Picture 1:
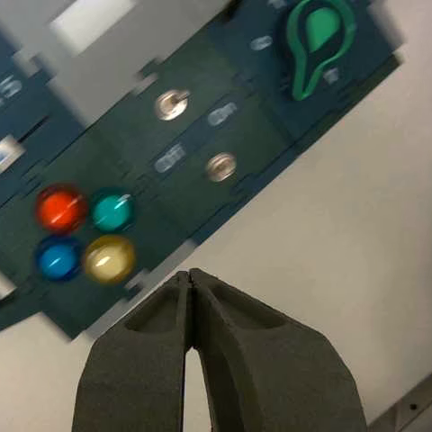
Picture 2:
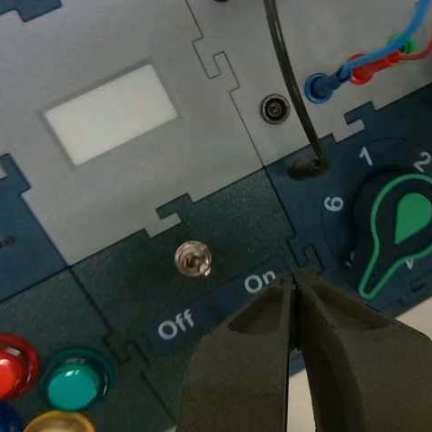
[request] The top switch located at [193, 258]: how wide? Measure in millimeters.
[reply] 17mm
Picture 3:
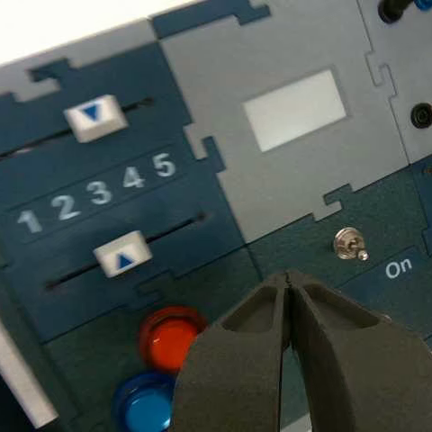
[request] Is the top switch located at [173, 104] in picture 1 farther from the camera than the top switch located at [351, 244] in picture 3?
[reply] yes
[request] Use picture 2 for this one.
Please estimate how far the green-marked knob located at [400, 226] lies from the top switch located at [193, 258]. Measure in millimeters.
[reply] 99mm
